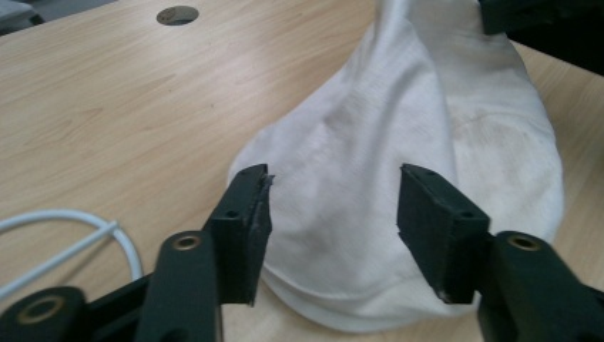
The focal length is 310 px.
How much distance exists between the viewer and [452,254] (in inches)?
2.84

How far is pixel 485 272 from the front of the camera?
0.070 metres

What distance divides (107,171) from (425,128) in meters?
0.221

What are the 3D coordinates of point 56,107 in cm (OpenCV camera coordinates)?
(-21.6, -5.6, 26.9)

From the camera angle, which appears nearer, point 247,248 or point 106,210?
point 247,248

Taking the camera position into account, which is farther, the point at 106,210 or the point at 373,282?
the point at 106,210

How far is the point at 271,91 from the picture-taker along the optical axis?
285mm

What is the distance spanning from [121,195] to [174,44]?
192mm

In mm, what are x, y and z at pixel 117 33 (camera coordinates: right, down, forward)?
(-207, -155, 344)

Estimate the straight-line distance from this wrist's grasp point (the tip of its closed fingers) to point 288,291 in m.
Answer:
0.080

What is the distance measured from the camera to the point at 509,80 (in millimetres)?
213

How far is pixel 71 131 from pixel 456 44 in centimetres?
30.7

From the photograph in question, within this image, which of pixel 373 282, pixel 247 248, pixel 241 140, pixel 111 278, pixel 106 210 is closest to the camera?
pixel 247 248

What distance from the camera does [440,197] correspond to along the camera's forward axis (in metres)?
0.079

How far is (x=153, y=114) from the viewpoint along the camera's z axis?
265 millimetres

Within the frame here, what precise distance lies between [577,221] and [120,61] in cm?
40.9

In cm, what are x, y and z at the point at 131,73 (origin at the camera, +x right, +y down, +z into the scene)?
(-16.6, -9.5, 29.9)

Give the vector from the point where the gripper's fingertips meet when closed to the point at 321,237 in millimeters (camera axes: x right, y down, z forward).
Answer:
(0, 28, 51)

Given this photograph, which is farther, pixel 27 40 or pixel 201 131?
pixel 27 40

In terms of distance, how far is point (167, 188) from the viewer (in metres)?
0.219

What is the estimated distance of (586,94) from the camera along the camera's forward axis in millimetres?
284

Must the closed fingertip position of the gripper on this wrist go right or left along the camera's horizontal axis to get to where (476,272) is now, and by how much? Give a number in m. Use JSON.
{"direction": "right", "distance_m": 0.032}

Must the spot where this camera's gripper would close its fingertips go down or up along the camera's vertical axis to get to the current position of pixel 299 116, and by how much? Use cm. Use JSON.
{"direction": "up", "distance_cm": 4.7}

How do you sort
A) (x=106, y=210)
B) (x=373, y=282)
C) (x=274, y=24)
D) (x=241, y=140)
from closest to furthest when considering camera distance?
1. (x=373, y=282)
2. (x=106, y=210)
3. (x=241, y=140)
4. (x=274, y=24)

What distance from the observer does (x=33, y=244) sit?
0.632 feet

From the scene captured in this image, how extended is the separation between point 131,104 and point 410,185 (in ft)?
0.866

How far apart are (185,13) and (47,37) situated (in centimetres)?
15.0
